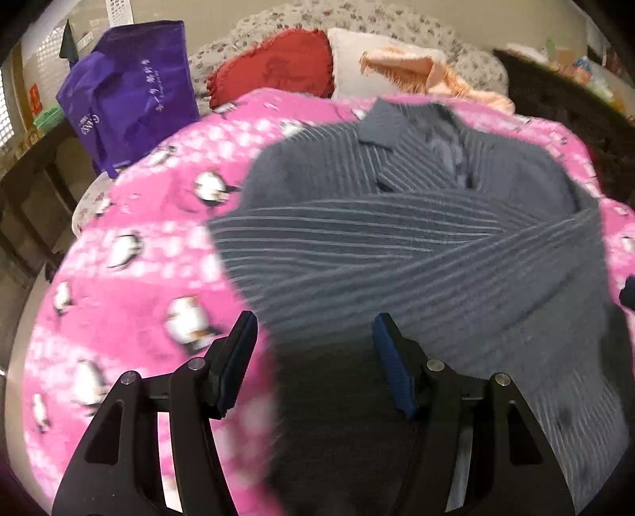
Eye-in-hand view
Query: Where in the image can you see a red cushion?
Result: (278, 67)
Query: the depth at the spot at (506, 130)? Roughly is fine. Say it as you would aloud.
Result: Twenty-eight centimetres
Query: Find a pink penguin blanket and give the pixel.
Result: (131, 253)
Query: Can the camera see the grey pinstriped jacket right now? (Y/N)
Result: Y
